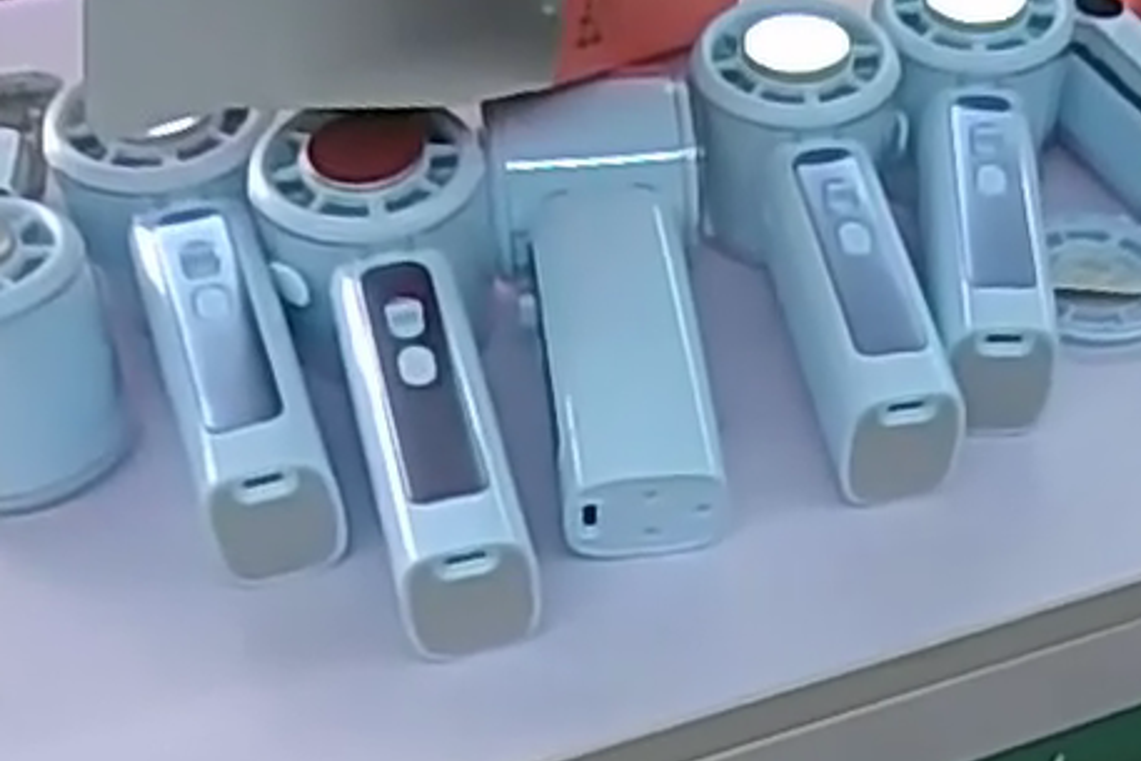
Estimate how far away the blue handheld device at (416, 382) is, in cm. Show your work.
Edges: (357, 110), (430, 658)
Real size ≈ 13.6 cm
Apparent size = √((430 - 357)² + (658 - 110)²) = 553 px
Focal length ≈ 1620 px
Distance = focal length · real size / apparent size = 1620 · 13.6 / 553 = 39.8 cm
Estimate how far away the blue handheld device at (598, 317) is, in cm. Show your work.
Edges: (580, 84), (631, 558)
Real size ≈ 12.4 cm
Apparent size = √((631 - 580)² + (558 - 84)²) = 477 px
Distance = focal length · real size / apparent size = 1620 · 12.4 / 477 = 42.1 cm
